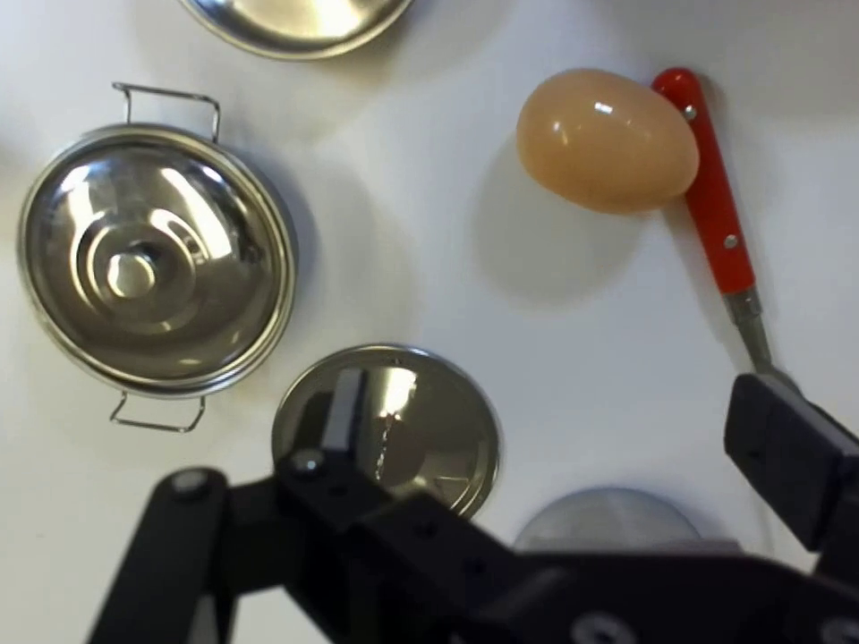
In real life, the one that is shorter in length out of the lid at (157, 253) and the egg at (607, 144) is the egg.
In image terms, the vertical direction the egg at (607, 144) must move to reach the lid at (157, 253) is down.
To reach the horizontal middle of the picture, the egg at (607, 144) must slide left.
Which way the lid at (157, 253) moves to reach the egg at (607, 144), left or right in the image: right.
